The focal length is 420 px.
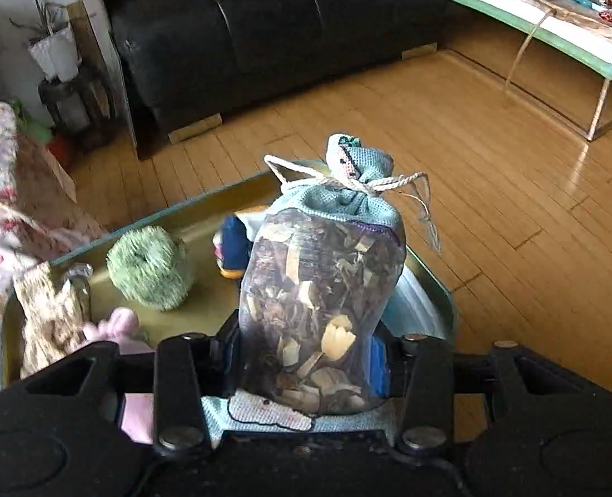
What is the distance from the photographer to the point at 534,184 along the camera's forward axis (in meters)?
0.80

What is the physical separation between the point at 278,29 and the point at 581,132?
0.83 m

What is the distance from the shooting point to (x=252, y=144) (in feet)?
3.26

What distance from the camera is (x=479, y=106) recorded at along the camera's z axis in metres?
1.00

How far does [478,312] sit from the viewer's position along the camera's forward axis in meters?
0.64

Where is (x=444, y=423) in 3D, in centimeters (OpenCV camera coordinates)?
(2.4, 3.1, 6.6)

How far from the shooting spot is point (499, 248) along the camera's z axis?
0.71 metres

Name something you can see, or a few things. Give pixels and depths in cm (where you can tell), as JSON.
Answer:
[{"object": "patterned pouch", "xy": [51, 318], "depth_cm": 24.6}, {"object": "green knitted ball", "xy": [151, 260], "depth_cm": 25.9}, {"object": "gold tray", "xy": [429, 291], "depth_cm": 23.6}, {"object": "wooden floor", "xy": [546, 213], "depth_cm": 75.1}, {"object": "cluttered coffee table", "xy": [573, 18], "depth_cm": 74.3}, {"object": "mesh sachet", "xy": [323, 291]}]

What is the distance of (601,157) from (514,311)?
55.2 cm

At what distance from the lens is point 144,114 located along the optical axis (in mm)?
988

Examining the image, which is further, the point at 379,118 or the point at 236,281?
the point at 379,118

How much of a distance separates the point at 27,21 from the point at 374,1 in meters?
0.96

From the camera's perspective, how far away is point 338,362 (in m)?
0.11

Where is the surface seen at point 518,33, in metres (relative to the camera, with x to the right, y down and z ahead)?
(0.807, -0.796, 1.263)

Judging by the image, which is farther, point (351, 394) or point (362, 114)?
point (362, 114)

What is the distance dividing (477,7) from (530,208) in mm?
657

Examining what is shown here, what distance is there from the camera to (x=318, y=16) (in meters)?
0.92

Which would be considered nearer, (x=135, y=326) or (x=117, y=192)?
(x=135, y=326)
